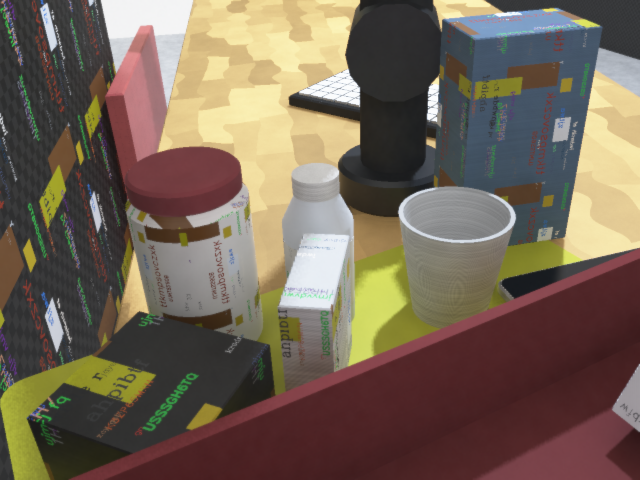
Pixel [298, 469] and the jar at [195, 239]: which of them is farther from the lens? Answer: the jar at [195, 239]
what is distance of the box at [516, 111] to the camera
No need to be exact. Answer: ~19 inches
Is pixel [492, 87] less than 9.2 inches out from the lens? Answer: no
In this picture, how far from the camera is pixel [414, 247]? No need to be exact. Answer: ~17 inches
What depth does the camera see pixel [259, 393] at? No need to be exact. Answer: ~14 inches
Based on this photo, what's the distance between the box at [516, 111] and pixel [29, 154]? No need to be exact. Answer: ~32 inches
